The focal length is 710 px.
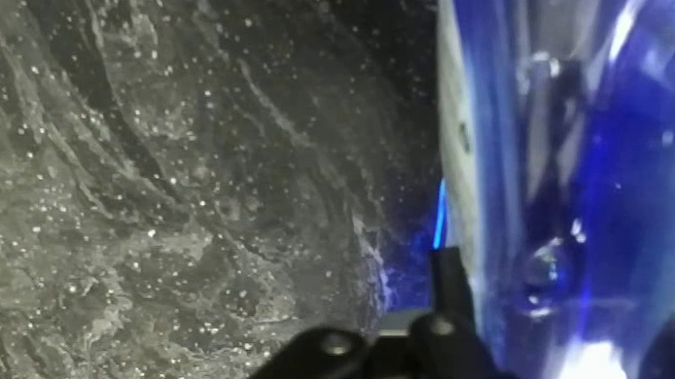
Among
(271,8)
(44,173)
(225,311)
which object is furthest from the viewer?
(225,311)

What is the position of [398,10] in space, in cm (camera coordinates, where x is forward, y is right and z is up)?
(19.7, 1.7, 4.9)

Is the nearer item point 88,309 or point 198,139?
point 198,139

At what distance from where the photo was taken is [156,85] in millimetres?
208

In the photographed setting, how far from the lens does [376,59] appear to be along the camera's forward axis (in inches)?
8.03

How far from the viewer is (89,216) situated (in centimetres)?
22.8

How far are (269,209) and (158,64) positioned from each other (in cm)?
5.5

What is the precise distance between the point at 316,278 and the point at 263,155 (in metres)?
0.049

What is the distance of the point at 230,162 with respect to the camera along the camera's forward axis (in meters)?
0.220

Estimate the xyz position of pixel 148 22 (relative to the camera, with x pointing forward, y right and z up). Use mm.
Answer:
(199, -50, 45)

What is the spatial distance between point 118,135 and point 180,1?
0.045m

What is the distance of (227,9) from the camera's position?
0.197m

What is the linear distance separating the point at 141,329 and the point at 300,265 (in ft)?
0.196

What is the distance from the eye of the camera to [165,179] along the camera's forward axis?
22.3 cm

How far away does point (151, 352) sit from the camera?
0.256 meters

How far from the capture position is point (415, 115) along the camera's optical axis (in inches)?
8.36

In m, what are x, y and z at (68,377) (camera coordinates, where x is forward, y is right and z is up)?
(0.261, -0.094, -0.066)

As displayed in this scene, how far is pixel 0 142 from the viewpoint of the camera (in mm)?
216

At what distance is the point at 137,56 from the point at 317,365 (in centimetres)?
12.2

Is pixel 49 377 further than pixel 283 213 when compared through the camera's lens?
Yes

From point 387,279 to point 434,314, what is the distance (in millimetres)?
114

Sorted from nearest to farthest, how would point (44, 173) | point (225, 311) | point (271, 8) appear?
point (271, 8)
point (44, 173)
point (225, 311)
